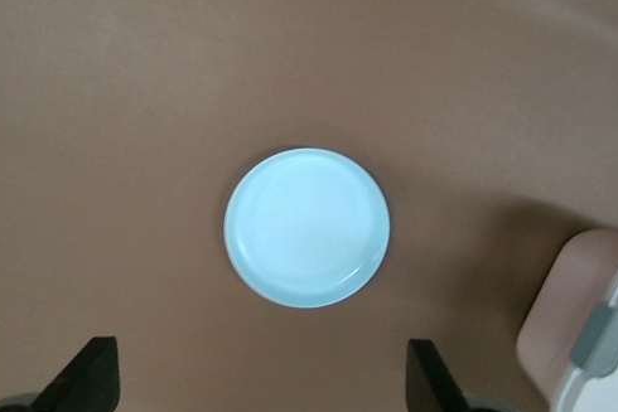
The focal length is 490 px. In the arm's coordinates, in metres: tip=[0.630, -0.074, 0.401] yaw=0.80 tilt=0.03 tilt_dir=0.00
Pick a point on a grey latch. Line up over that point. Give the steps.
Grey latch: at (609, 330)
Going straight down, the gripper lands at: (275, 196)
Error right in the image ≈ 0.295 m
Error up in the image ≈ -0.106 m
Image right, in the arm's axes = (cos(yaw), sin(yaw)) = (cos(0.80), sin(0.80)) = (0.697, 0.717)
Image up, in the arm's axes = (-sin(yaw), cos(yaw)) = (-0.717, 0.697)
Move = error right × image right + error up × image up = 0.295 × (0.697, 0.717) + (-0.106) × (-0.717, 0.697) = (0.282, 0.138) m
Target = tip + move = (0.630, -0.074) + (0.282, 0.138) = (0.912, 0.064) m
Distance to move = √(0.282² + 0.138²) = 0.314 m
Already lined up (within 0.02 m)? 0.314 ≥ 0.02, so no
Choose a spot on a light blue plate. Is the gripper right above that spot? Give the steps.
Light blue plate: at (307, 219)
Going straight down, the gripper lands at: (275, 196)
Error right in the image ≈ 0.036 m
Error up in the image ≈ -0.028 m
Image right, in the arm's axes = (cos(yaw), sin(yaw)) = (cos(0.80), sin(0.80)) = (0.697, 0.717)
Image up, in the arm's axes = (-sin(yaw), cos(yaw)) = (-0.717, 0.697)
Move = error right × image right + error up × image up = 0.036 × (0.697, 0.717) + (-0.028) × (-0.717, 0.697) = (0.045, 0.006) m
Target = tip + move = (0.630, -0.074) + (0.045, 0.006) = (0.675, -0.068) m
Distance to move = √(0.045² + 0.006²) = 0.045 m
Lined up (within 0.02 m)? 0.045 ≥ 0.02, so no
